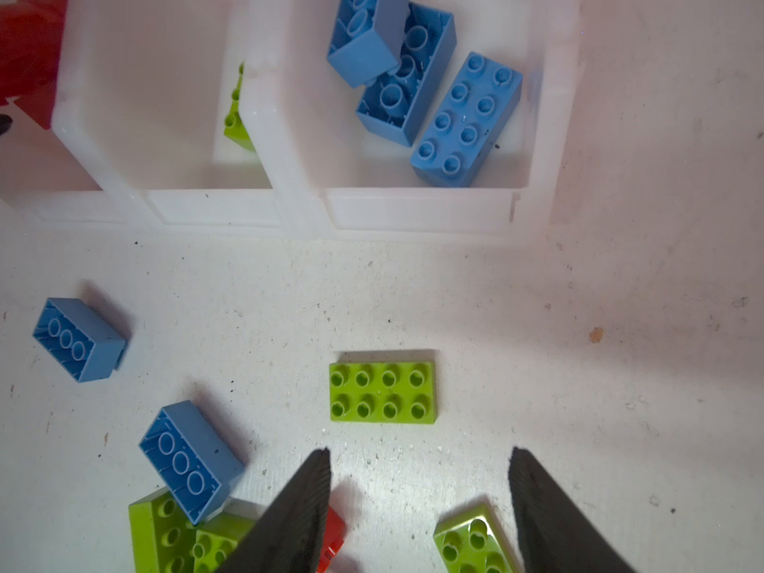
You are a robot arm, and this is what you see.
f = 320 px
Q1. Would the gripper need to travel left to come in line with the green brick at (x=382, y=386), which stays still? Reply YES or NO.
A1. YES

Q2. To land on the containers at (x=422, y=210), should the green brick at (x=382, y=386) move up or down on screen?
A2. up

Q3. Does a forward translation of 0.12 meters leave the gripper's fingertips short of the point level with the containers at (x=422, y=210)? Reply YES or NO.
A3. NO

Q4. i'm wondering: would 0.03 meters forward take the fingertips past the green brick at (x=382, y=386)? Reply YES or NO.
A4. NO

